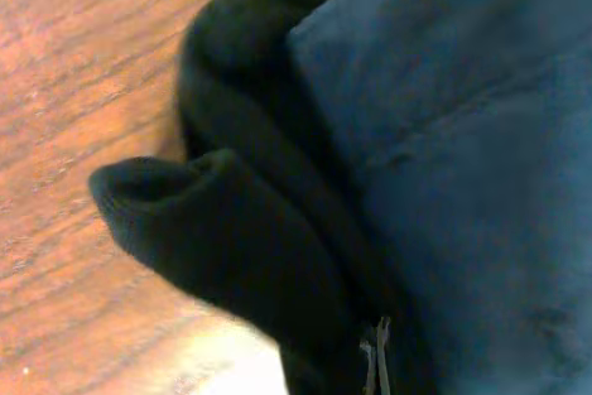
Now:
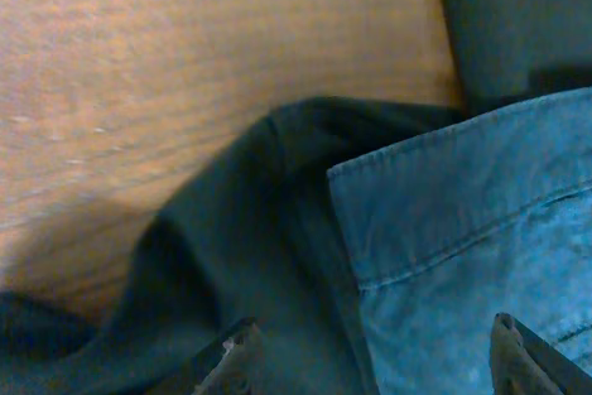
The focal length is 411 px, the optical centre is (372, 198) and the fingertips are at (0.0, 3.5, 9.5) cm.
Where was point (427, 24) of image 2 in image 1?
out of view
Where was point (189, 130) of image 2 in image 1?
[140, 36]
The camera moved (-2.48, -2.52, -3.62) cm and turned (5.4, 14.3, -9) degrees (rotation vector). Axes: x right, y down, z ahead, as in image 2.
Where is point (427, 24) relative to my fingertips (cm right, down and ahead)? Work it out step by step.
Match in image 1: out of view, so can't triangulate
Depth ~ 16.4 cm
Right of the camera = (x - centre x) * depth / focal length = (427 - 372) * 16.4 / 411 = 2.2 cm
Down from the camera = (y - centre y) * depth / focal length = (24 - 198) * 16.4 / 411 = -6.9 cm
Offset = (right, down, depth) - fingertips = (2.2, -6.9, 16.4) - (0.0, 3.5, 9.5) = (2.2, -10.4, 6.9) cm
Between the fingers? no
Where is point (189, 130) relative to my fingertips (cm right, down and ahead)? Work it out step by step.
Match in image 1: (140, 36)
Lens distortion: small
Corrected for the turn = (140, 36) rotated by (-5.4, -14.3, 9) degrees = (26, 6)
Parallax in x = 26 - 189 = -163 px
Pixels from centre = 26 - 372 = -346 px
Depth = (focal length * move right - pixels from centre * move ahead) / parallax = (411 * (-2.48) - (-346) * (-3.62)) / (-163) = (-1019.28 - 1252.52) / (-163) = -2271.8 / (-163) = 13.9 cm
Right of the camera = (x - centre x) * depth / focal length = (189 - 372) * 13.9 / 411 = -6.2 cm
Down from the camera = (y - centre y) * depth / focal length = (130 - 198) * 13.9 / 411 = -2.3 cm
Offset = (right, down, depth) - fingertips = (-6.2, -2.3, 13.9) - (0.0, 3.5, 9.5) = (-6.2, -5.8, 4.4) cm
Between the fingers? no
